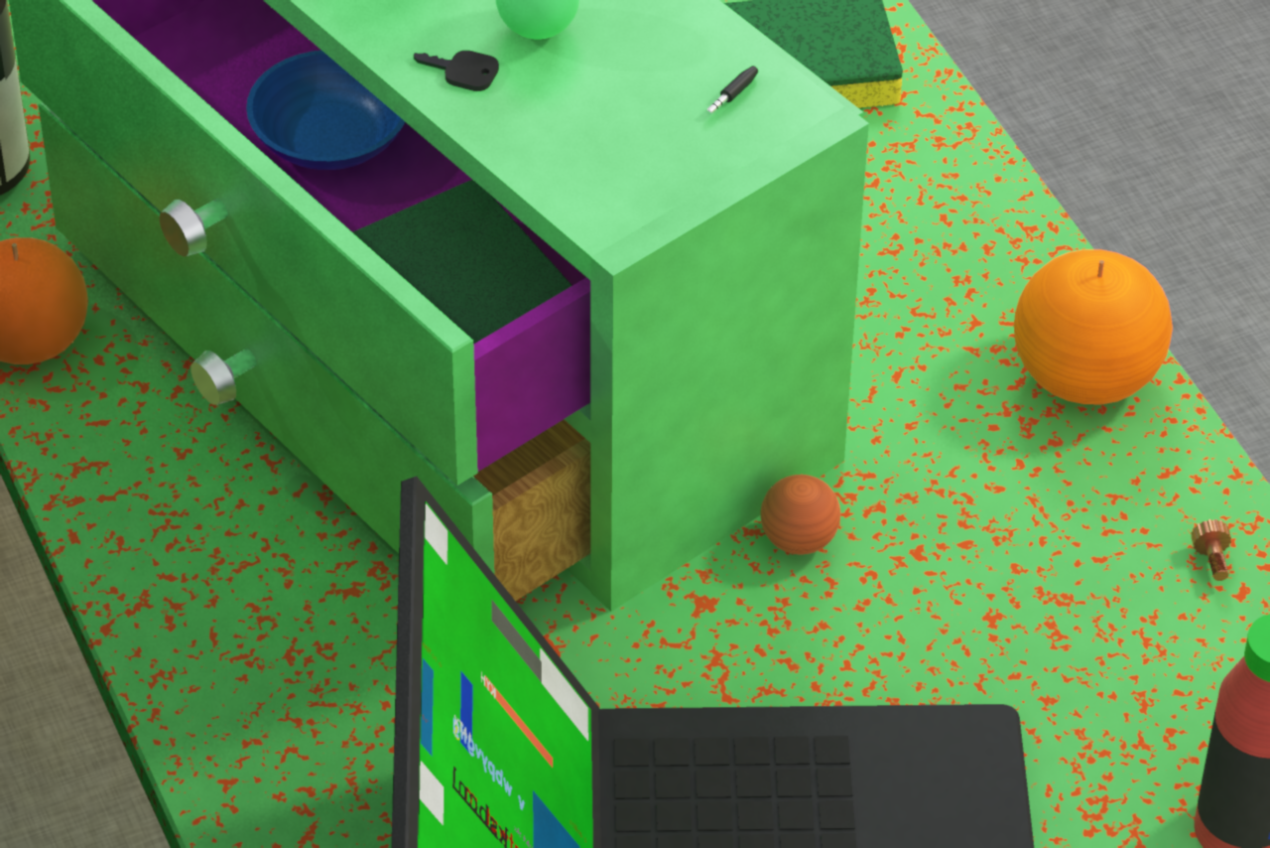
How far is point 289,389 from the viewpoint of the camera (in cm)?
191.0

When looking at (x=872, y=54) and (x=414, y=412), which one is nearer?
(x=414, y=412)

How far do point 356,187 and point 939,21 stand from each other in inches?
64.96

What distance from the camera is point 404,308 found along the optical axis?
1.74 metres

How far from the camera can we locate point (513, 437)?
1798mm

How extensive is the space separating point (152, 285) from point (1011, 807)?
0.52m

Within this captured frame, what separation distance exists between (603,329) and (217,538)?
10.91 inches

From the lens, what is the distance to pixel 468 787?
1663 millimetres

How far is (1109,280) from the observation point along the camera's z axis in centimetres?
195.4

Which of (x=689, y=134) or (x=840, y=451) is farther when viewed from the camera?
(x=840, y=451)

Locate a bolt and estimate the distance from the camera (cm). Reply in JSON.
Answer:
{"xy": [1212, 545], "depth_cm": 191.6}

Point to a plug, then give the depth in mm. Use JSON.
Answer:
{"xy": [734, 88], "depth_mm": 1802}

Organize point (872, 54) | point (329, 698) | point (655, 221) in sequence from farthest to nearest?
point (872, 54) > point (329, 698) > point (655, 221)

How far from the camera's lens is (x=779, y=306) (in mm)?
1838

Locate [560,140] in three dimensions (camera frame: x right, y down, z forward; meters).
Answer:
(-0.035, -0.131, 1.787)

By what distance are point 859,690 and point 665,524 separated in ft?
0.41

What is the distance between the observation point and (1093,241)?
3.31 metres

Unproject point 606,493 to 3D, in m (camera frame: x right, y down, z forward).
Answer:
(-0.013, 0.033, 1.840)

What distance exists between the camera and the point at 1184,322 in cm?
324.4
